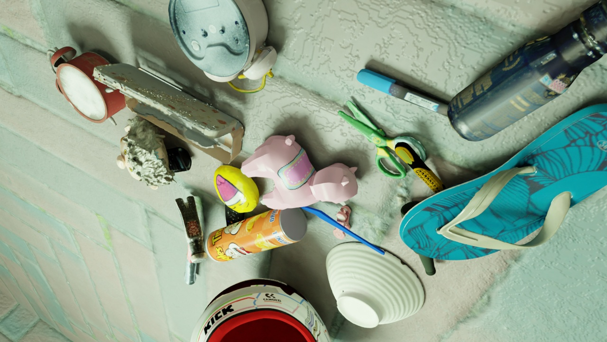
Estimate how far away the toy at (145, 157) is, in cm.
77.5
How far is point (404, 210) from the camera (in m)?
0.59
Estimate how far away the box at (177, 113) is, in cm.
66.2
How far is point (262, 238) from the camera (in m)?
0.74
